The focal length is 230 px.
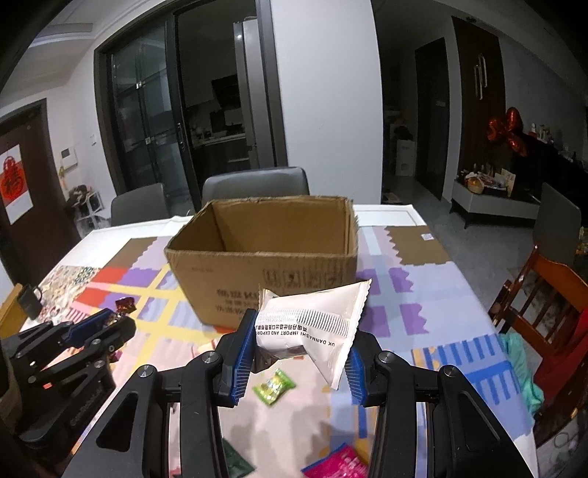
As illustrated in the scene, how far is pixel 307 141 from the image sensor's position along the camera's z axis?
124.2cm

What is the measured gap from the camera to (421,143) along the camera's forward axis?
266.9 cm

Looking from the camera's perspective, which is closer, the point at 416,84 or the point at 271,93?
the point at 271,93

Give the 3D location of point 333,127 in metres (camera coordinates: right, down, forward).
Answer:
(0.214, -0.743, 1.177)

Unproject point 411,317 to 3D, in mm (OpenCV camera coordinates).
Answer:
(177, 100, 313)

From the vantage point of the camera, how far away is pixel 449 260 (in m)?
0.408

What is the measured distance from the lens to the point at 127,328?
13.3 cm

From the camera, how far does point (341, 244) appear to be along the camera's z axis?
37.0cm

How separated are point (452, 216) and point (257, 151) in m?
2.087

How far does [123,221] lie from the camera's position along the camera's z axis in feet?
2.708

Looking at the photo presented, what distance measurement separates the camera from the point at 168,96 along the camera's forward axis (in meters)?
1.157

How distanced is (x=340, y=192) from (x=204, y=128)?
121.95 inches

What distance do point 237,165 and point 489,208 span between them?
3405 mm

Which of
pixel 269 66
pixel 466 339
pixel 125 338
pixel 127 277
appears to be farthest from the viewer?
pixel 269 66

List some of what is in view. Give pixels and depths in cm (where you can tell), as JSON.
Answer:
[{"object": "pink packet", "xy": [338, 463]}, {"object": "white snack packet", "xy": [316, 324], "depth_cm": 8.9}, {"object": "dark green packet", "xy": [235, 463]}, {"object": "green candy", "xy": [273, 386], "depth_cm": 24.0}, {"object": "wooden chair", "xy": [544, 305]}, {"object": "open cardboard box", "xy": [257, 272], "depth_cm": 23.8}]

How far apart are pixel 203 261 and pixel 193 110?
3952mm

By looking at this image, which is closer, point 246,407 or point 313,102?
point 246,407

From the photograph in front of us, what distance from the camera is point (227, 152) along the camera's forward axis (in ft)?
10.257
